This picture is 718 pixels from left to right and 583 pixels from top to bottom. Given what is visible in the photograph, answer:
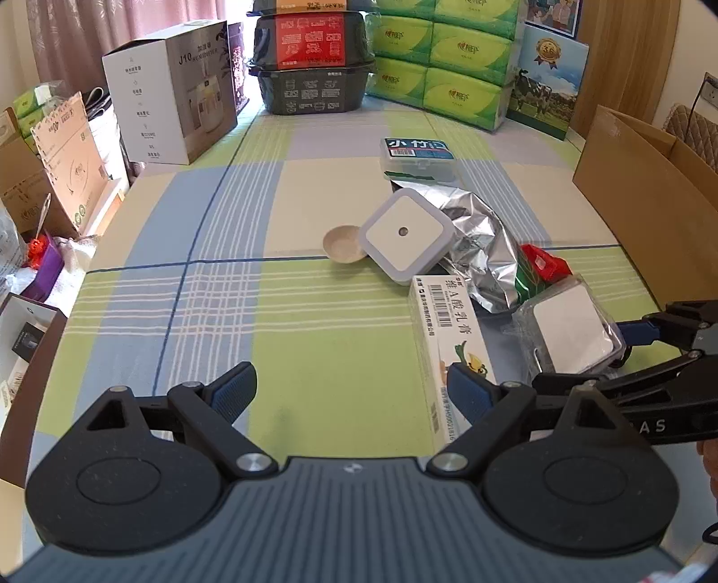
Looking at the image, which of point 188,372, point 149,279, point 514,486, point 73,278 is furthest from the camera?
point 73,278

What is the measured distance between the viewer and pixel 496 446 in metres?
0.07

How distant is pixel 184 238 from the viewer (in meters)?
0.30

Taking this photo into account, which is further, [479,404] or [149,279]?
[149,279]

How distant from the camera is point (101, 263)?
0.899 ft

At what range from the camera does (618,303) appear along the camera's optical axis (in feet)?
0.84

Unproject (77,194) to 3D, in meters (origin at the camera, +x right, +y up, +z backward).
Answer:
(-0.886, 0.291, -0.778)

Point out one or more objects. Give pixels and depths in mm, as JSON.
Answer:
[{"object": "box", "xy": [453, 345], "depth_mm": 200}]

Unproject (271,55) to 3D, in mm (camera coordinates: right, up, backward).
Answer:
(-120, 340, -401)

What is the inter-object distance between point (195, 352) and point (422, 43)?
54.2cm

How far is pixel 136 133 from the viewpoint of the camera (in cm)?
36.2

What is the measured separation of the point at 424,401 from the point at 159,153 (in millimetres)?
444

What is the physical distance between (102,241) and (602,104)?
1067 millimetres

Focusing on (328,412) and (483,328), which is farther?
(483,328)

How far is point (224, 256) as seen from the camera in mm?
284

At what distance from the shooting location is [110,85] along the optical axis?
0.996 ft

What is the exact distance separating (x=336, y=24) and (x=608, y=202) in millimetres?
451

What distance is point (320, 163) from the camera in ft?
1.28
